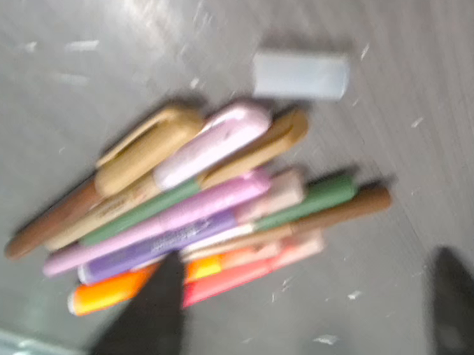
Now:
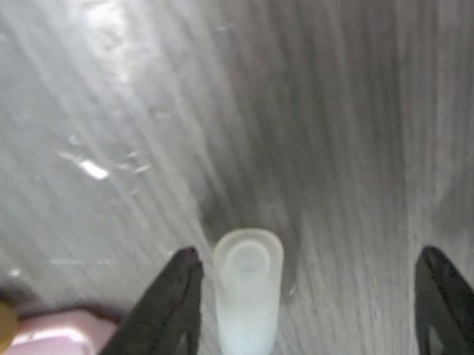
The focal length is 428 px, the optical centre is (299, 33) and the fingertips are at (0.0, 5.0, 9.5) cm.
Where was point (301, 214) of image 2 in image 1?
out of view
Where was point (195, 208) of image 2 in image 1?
[298, 0]
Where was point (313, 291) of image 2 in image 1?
[376, 50]
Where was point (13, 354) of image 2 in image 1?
[203, 137]
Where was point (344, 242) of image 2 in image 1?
[389, 5]
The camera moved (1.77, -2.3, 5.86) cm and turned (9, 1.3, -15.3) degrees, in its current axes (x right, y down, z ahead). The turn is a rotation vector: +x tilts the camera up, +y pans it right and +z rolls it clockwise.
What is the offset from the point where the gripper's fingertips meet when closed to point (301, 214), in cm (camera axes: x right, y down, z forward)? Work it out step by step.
Match in image 1: out of view, so can't triangulate
Depth by eye: about 9.6 cm
Right of the camera: about 0.0 cm
Down from the camera: about 3.8 cm
Offset = (right, down, depth) - fingertips = (0.0, 3.8, 9.6) - (0.0, 5.0, 9.5) = (0.0, -1.2, 0.1) cm
Between the fingers? maybe
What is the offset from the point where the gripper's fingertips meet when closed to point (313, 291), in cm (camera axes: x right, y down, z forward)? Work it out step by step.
Match in image 1: (376, 50)
Lens distortion: small, but non-square pixels can throw off triangulation
Depth by eye: about 11.3 cm
Right of the camera: about 0.4 cm
Down from the camera: about 6.4 cm
Offset = (right, down, depth) - fingertips = (0.4, 6.4, 11.3) - (0.0, 5.0, 9.5) = (0.4, 1.4, 1.8) cm
Between the fingers? no
